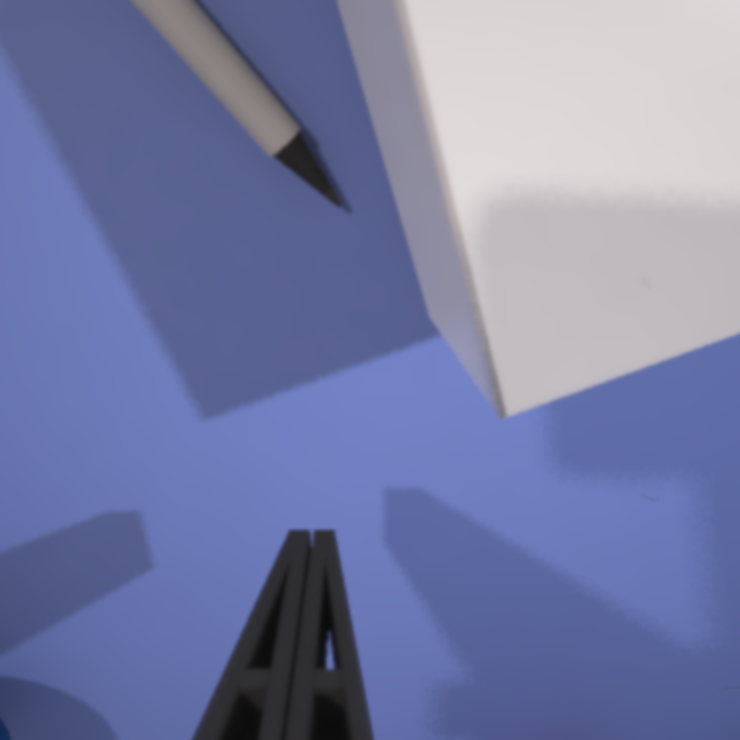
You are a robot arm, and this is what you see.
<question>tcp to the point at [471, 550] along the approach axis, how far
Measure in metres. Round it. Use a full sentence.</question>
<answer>For the fingertips to be even with the point at [471, 550], the arm must advance 0.04 m.</answer>
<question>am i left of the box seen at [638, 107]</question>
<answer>Yep.</answer>
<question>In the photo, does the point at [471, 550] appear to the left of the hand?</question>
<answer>Nope.</answer>
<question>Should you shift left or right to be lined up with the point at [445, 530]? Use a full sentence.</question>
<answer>In this image, the point at [445, 530] sits on the gripper's right.</answer>
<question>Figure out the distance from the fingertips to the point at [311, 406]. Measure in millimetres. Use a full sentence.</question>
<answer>Measured from the fingertips, the point at [311, 406] is 35 mm away.</answer>
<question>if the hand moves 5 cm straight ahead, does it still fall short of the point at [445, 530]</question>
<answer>Nope.</answer>
